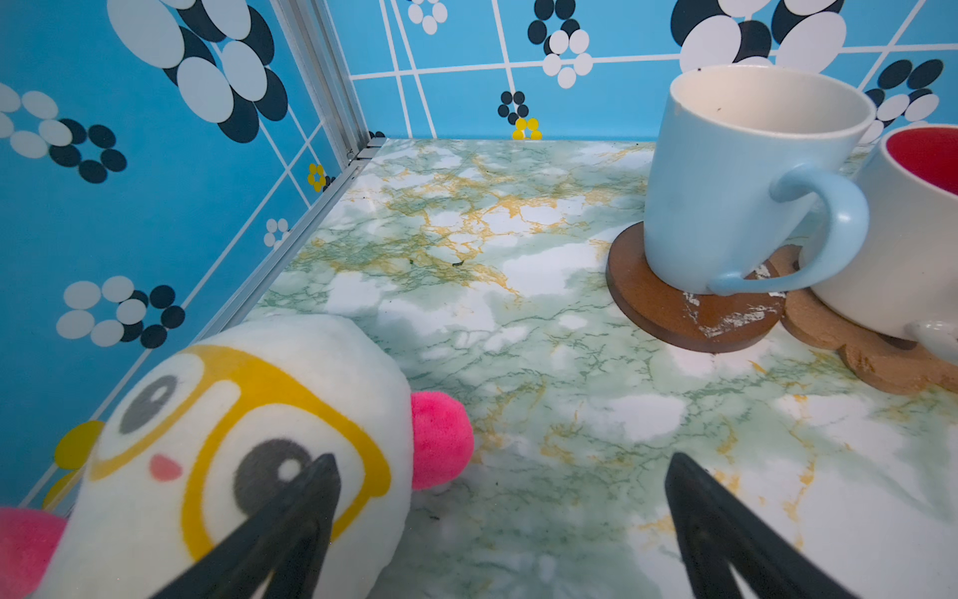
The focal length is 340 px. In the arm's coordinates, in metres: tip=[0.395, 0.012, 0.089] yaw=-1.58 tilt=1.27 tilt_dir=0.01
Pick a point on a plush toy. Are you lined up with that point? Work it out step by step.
Plush toy: pixel (234, 442)
Going straight down, the gripper lands at: (506, 540)
Offset right in the picture ≈ -0.082 m
Offset up in the picture ≈ 0.009 m
Picture right, in the arm's axes = (cos(yaw), sin(yaw)) = (cos(-1.58), sin(-1.58)) = (-0.009, -1.000)
Picture up, in the arm's axes = (-sin(yaw), cos(yaw)) = (1.000, -0.009)
Move = offset right × picture right + offset up × picture up = -0.082 × (-0.009, -1.000) + 0.009 × (1.000, -0.009) = (0.010, 0.082) m
New position = tip + move = (0.395, 0.012) + (0.010, 0.082) = (0.405, 0.094) m
Length of the move = √(0.010² + 0.082²) = 0.083 m
Lined up (within 0.02 m)? 0.083 ≥ 0.02, so no
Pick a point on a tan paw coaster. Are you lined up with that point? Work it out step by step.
Tan paw coaster: pixel (881, 363)
Going straight down, the gripper lands at: (506, 540)
Offset right in the picture ≈ 0.214 m
Offset up in the picture ≈ 0.073 m
Picture right, in the arm's axes = (cos(yaw), sin(yaw)) = (cos(-1.58), sin(-1.58)) = (-0.009, -1.000)
Picture up, in the arm's axes = (-sin(yaw), cos(yaw)) = (1.000, -0.009)
Move = offset right × picture right + offset up × picture up = 0.214 × (-0.009, -1.000) + 0.073 × (1.000, -0.009) = (0.071, -0.215) m
New position = tip + move = (0.395, 0.012) + (0.071, -0.215) = (0.466, -0.203) m
Length of the move = √(0.071² + (-0.215)²) = 0.226 m
Lined up (within 0.02 m)? 0.226 ≥ 0.02, so no
